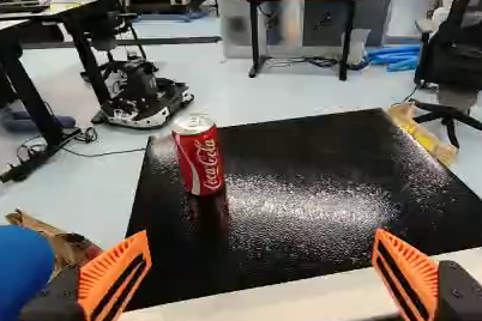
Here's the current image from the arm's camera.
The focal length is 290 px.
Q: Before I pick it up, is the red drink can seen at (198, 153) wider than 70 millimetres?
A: no
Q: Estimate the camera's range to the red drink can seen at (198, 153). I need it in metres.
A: about 0.368 metres
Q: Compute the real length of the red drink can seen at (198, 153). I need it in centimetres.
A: about 10.9 centimetres
